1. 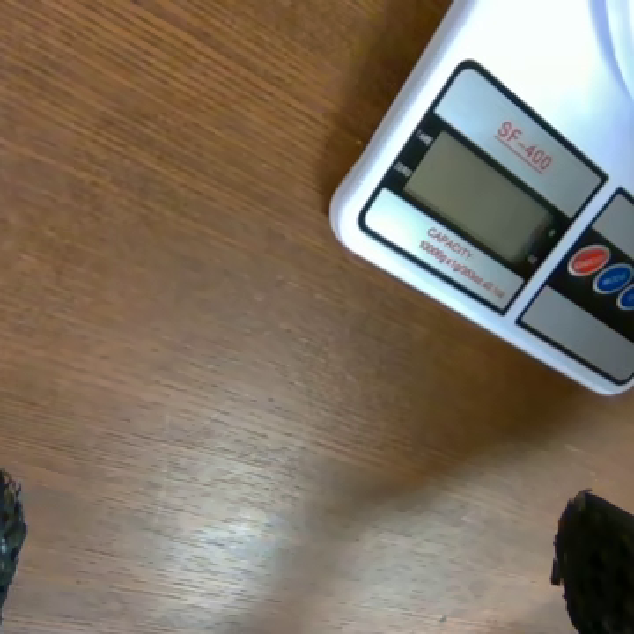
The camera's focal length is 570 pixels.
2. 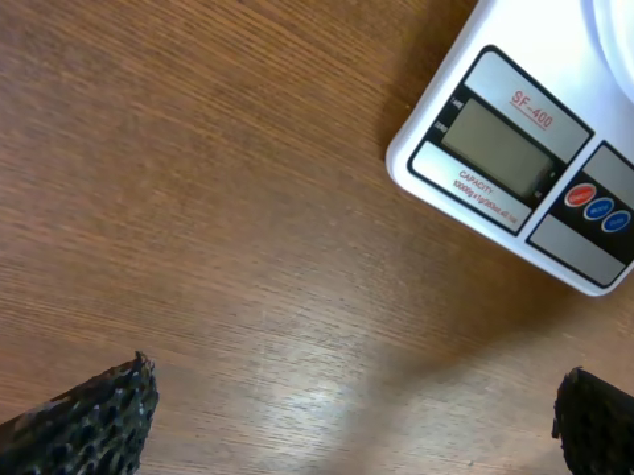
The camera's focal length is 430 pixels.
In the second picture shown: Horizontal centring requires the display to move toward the left.
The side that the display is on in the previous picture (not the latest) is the right.
